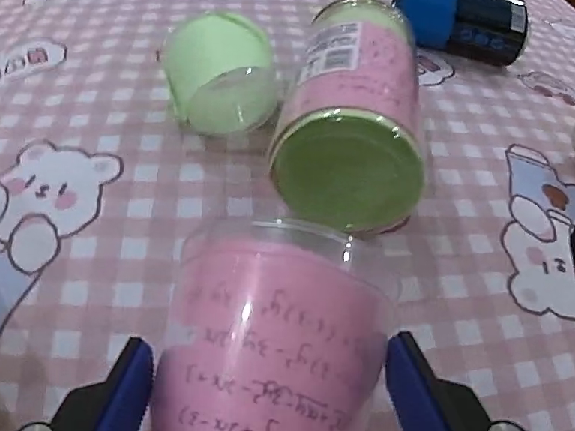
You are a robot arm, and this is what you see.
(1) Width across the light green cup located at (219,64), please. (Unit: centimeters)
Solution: Approximately 5.7 centimeters.
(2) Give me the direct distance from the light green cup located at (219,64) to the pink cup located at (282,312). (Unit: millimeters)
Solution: Approximately 153 millimeters.
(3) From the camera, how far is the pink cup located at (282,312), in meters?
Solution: Approximately 0.106 meters.
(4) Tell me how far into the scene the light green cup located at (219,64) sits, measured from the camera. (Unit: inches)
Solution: Approximately 8.6 inches.
